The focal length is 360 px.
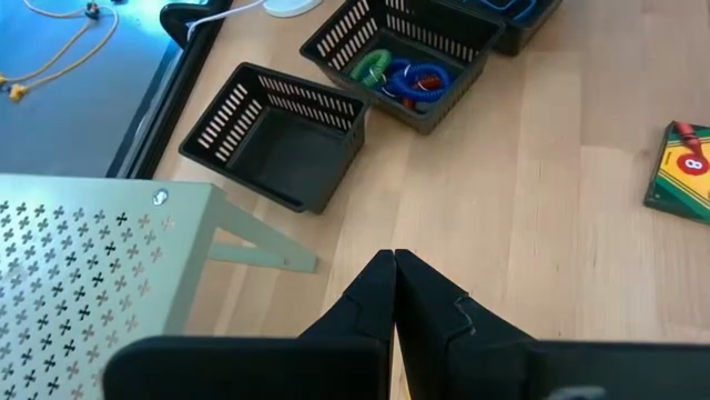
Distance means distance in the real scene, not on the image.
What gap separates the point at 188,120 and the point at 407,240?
30.5cm

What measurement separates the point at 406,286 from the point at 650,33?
37.7 centimetres

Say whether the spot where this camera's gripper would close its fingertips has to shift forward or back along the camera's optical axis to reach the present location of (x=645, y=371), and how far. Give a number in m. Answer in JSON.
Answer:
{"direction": "back", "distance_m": 0.074}

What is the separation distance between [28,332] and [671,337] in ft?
1.218

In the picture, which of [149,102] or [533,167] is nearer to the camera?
[533,167]

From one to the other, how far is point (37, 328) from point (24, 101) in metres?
2.714

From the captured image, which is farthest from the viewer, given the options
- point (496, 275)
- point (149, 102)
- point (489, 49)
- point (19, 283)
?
point (149, 102)

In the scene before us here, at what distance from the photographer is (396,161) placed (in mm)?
333

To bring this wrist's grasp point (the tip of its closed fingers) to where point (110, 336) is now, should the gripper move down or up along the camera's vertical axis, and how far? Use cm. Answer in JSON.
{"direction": "down", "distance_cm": 4.2}

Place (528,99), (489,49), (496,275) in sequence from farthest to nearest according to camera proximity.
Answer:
(528,99) → (489,49) → (496,275)

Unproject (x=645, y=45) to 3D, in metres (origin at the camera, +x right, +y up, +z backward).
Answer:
(0.251, 0.139, -0.311)

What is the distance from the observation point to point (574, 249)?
265 millimetres

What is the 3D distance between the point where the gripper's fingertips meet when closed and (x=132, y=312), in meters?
0.130

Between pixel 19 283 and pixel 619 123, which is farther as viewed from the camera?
pixel 619 123

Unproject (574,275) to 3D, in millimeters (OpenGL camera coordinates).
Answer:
(157, -52, -259)

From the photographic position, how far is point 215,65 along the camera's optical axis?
0.453 metres

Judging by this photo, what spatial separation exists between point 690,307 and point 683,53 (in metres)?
0.212

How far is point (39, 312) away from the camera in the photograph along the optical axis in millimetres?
179

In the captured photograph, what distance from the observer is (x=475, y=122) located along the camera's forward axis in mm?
326

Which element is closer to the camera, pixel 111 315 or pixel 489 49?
pixel 111 315

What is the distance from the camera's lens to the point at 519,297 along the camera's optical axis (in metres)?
0.262

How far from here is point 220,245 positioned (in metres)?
0.348

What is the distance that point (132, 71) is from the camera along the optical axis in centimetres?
193.3

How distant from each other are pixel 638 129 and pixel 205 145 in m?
0.382

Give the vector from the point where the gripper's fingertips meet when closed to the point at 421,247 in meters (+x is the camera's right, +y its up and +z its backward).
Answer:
(0.042, -0.017, -0.187)

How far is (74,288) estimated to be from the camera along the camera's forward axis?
0.588ft

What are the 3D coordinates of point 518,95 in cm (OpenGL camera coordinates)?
(14.6, 9.9, -32.5)
